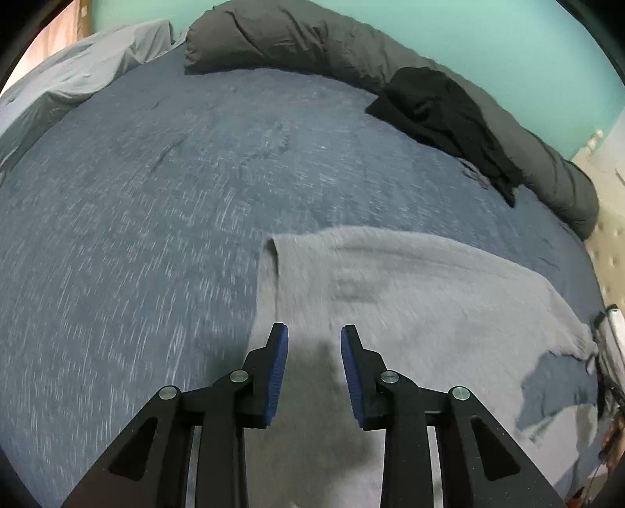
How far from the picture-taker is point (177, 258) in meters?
0.193

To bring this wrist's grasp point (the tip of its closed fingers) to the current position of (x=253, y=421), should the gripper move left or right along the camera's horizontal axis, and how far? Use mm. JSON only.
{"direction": "left", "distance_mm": 19}

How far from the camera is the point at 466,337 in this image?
20.2cm

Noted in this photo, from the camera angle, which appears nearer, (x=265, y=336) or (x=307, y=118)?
(x=265, y=336)

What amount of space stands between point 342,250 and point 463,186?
381 millimetres

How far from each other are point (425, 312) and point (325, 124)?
1.127ft

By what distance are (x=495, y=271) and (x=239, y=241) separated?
0.330 m

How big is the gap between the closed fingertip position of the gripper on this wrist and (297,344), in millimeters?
42

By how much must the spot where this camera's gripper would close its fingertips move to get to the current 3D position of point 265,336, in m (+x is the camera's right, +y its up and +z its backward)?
(-0.033, -0.014, -0.036)

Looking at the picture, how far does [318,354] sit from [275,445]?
0.243 feet

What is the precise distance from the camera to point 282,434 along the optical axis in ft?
0.438

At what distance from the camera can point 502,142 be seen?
520 millimetres

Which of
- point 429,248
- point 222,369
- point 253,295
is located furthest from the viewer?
point 429,248

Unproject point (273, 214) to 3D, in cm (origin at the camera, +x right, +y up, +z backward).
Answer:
(-4.1, 5.5, -24.5)

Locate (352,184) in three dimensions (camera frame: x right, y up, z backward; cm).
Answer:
(5.2, 11.0, -30.4)

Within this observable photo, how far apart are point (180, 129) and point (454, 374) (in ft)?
1.524

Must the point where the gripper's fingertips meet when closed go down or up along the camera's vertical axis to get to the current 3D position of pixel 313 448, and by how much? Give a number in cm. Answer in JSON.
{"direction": "down", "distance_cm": 8.9}

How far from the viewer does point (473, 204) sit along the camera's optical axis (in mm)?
388

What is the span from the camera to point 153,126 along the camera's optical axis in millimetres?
276

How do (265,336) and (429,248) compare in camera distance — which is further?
(429,248)

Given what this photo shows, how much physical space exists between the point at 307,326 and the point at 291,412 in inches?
2.50

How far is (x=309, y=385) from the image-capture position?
0.154 metres

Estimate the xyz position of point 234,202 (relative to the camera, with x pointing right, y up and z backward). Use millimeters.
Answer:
(-82, 68, -240)

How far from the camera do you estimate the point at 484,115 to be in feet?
1.620

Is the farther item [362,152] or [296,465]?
[362,152]

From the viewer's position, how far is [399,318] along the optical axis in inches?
7.73

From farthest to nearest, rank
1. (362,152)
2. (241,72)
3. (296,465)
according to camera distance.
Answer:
1. (241,72)
2. (362,152)
3. (296,465)
